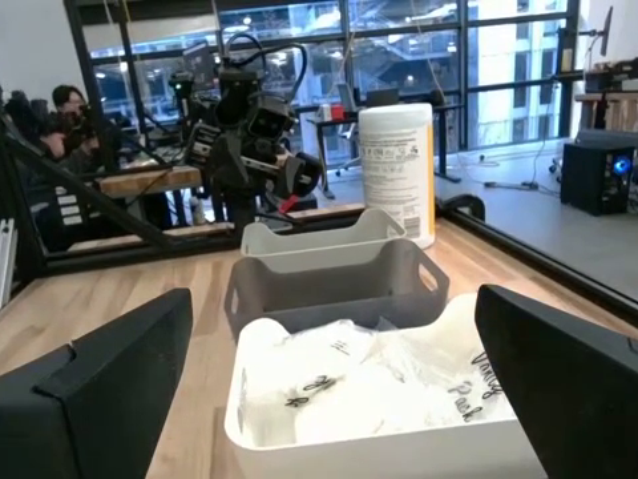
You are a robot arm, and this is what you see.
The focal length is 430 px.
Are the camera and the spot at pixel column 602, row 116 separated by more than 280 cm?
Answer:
yes
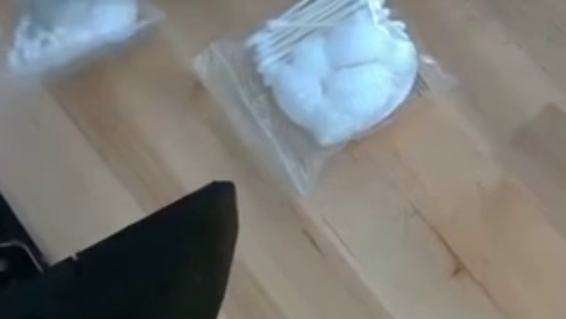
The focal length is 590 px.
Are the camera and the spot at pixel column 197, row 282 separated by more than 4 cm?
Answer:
yes
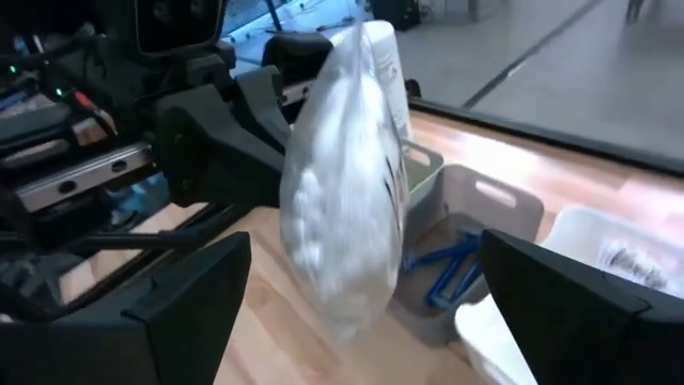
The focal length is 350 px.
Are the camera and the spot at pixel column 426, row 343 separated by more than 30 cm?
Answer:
yes
